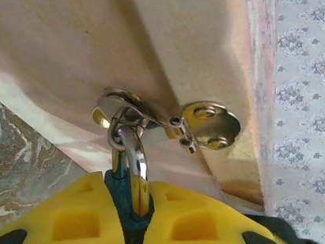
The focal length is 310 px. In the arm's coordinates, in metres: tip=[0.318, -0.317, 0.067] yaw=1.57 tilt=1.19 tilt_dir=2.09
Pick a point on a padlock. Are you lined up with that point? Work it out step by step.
Padlock: pixel (125, 195)
Spot straight below the gripper: (8, 178)
Offset right in the image ~ -0.009 m (measured in the arm's xy plane; from this camera angle, the point appears right of the landing spot)
Offset up in the image ~ 0.004 m
Image right, in the arm's axes = (cos(yaw), sin(yaw)) = (cos(1.57), sin(1.57)) = (0.001, 1.000)
Image up, in the arm's axes = (-sin(yaw), cos(yaw)) = (-1.000, 0.001)
Move = offset right * image right + offset up * image up = -0.009 * (0.001, 1.000) + 0.004 * (-1.000, 0.001) = (-0.004, -0.009) m
Goal = tip + move = (0.318, -0.317) + (-0.004, -0.009) = (0.314, -0.326) m
Length of the move = sqrt((-0.004)**2 + (-0.009)**2) = 0.010 m
Lined up (within 0.02 m)? 0.010 < 0.02, so yes
